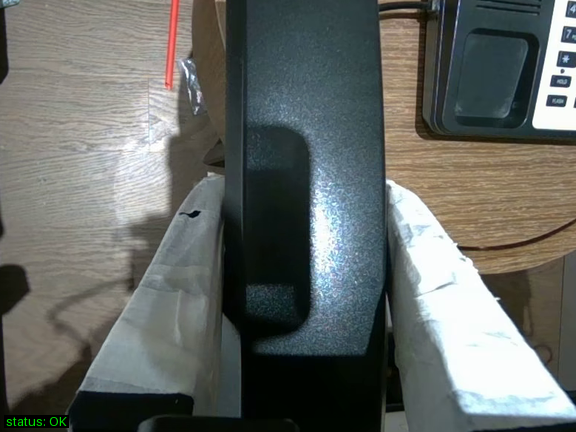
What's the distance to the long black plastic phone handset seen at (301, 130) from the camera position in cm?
Depth: 9.7 cm.
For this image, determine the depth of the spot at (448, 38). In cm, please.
Maybe 30.5 cm.
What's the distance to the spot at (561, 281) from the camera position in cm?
It's roughly 106.8 cm from the lens.
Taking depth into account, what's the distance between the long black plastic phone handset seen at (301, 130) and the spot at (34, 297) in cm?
Somewhere around 86.0 cm.
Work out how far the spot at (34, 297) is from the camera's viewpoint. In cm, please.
Roughly 81.3 cm.
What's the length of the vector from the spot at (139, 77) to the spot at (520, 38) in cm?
Looks like 67.9 cm.
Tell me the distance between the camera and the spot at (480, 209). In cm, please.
36.8 cm.
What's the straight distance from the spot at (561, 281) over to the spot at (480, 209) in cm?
Best guess: 84.5 cm.
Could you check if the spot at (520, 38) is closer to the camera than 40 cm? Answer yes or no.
yes
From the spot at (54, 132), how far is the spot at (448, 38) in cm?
approx 70.8 cm
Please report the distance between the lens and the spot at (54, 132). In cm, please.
80.2 cm from the camera.
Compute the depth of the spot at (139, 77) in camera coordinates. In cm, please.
About 83.3 cm.
